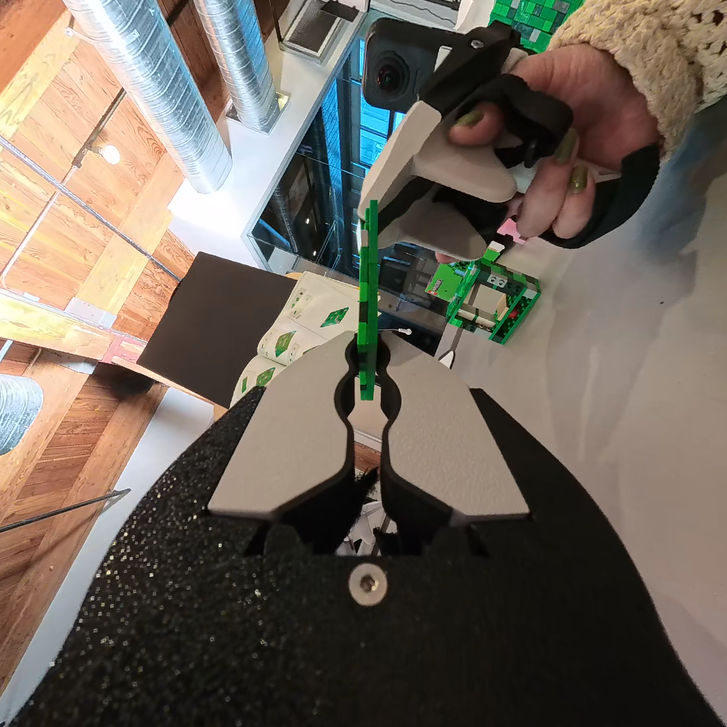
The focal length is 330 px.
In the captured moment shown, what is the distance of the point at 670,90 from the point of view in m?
0.145

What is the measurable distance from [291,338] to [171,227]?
362.0cm

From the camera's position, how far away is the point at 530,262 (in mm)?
356

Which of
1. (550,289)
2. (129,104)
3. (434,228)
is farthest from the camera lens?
(129,104)

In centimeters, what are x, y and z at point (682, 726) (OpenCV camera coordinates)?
(3.9, 4.5, 4.1)

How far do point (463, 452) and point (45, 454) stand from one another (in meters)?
4.413

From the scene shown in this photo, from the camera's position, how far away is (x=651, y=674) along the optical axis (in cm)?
4.5

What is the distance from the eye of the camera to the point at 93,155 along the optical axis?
97.43 inches

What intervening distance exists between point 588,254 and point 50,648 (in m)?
5.611

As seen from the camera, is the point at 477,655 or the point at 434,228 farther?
the point at 434,228

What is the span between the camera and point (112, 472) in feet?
12.269

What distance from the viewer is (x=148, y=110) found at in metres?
2.156

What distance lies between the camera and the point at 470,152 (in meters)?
0.147

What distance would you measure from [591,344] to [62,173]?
11.202 feet

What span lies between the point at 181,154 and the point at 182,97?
1.302ft

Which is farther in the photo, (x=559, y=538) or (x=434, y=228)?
(x=434, y=228)

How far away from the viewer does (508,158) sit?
0.495 feet

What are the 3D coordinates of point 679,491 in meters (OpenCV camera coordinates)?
(0.108, 0.043, 0.112)

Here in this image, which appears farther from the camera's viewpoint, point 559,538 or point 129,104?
point 129,104

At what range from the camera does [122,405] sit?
3855 millimetres

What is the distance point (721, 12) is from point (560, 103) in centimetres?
7.7

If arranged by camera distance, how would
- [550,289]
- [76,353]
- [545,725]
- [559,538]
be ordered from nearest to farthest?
[545,725], [559,538], [550,289], [76,353]

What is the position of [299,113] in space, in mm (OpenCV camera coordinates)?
(-620, -2469, 3147)
